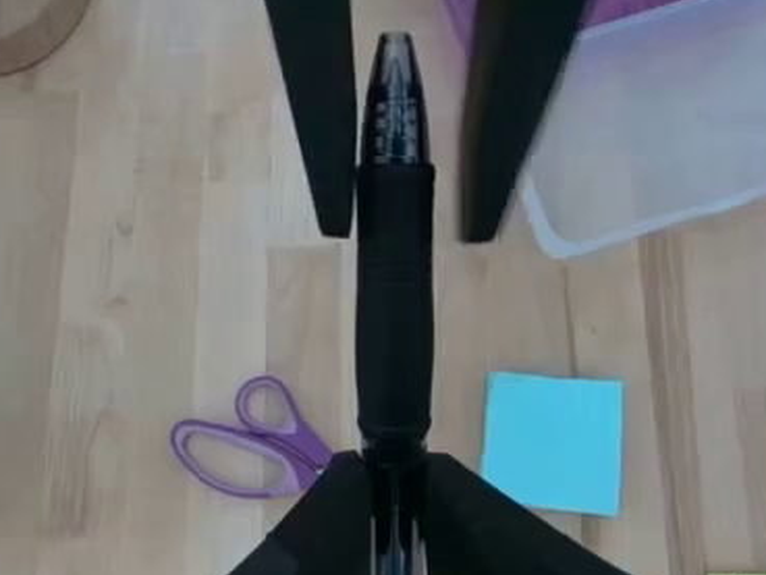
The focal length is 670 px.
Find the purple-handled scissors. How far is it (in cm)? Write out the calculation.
Position in the image: (287, 443)
Opposite edges: (204, 483), (299, 417)
Size in pixels = √((299 − 204)² + (483 − 417)²) = 116 px
Actual size ≈ 7.1 cm
Depth = focal length × actual size / size in pixels = 670 × 7.1 / 116 = 41.0 cm
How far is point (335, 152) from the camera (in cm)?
8.4
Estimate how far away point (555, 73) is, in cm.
8.0
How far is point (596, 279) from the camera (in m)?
0.42
